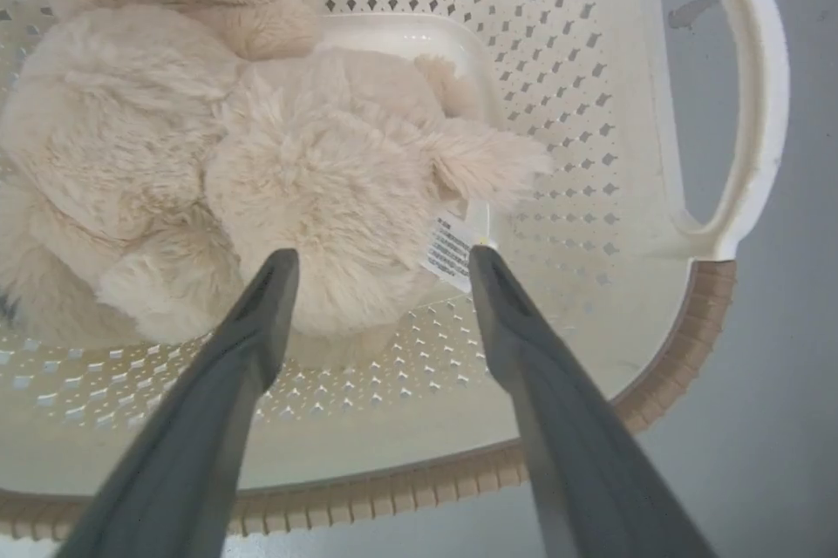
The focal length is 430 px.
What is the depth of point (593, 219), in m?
0.18
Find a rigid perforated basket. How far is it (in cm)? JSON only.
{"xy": [762, 105], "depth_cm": 11.3}
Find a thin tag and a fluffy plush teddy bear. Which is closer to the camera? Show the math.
Thin tag: pixel (446, 249), depth: about 18.0 cm
Fluffy plush teddy bear: pixel (133, 121), depth: about 15.5 cm
Comparison: 15.5 < 18.0
Closer to the camera: fluffy plush teddy bear
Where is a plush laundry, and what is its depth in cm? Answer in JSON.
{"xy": [297, 166], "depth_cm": 15.6}
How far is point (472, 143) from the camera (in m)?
0.16
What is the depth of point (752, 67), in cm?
11.5
